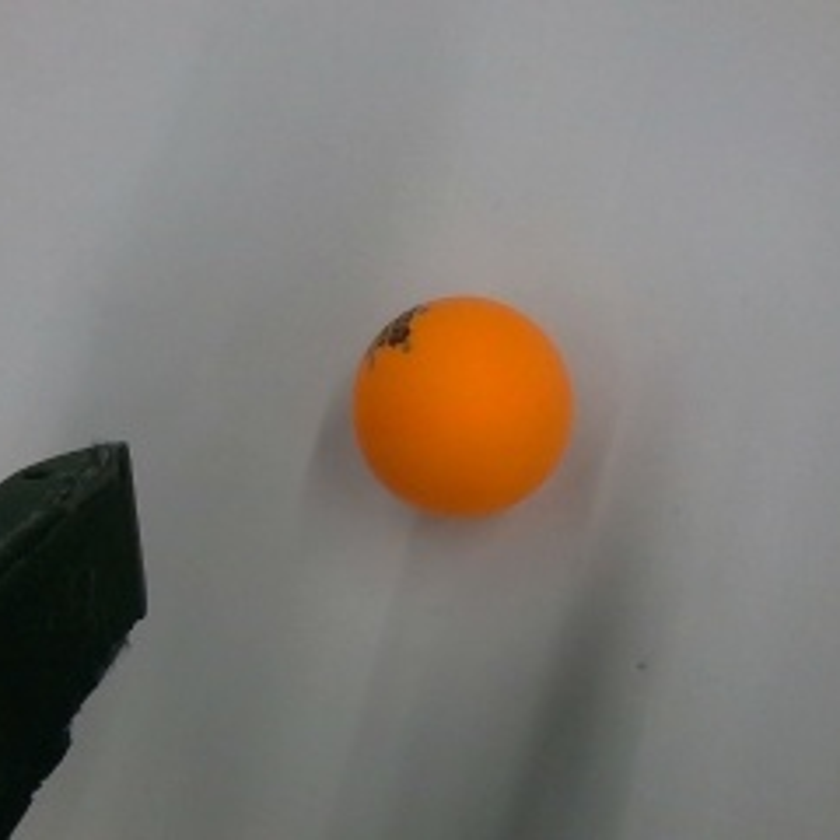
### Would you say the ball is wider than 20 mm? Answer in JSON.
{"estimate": true}

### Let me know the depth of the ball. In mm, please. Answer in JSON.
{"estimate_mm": 125}

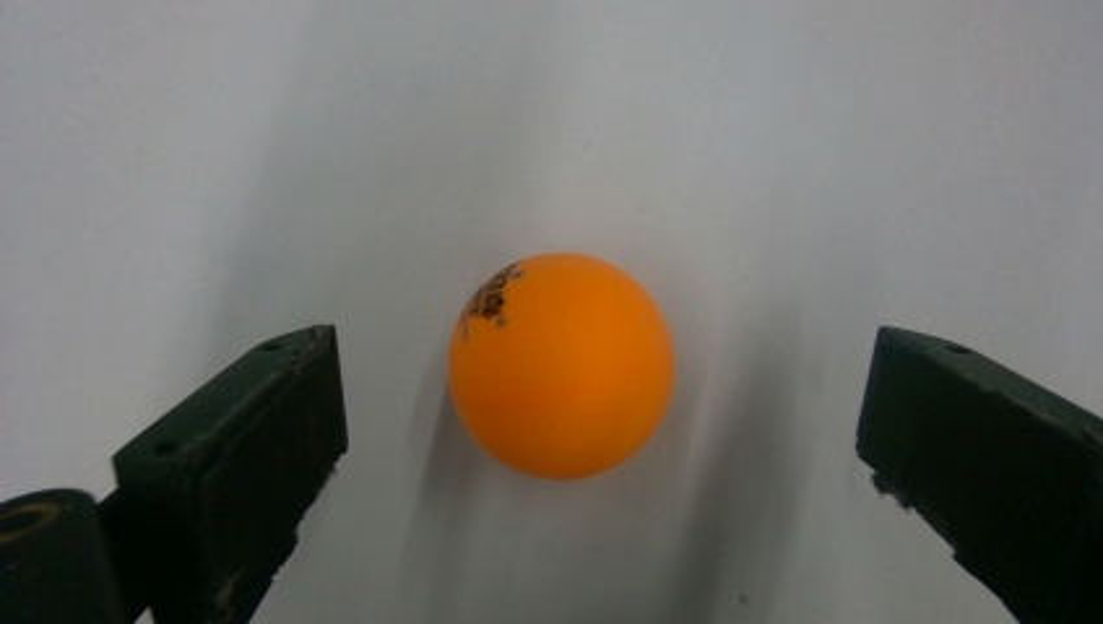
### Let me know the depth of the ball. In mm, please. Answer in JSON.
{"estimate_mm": 88}

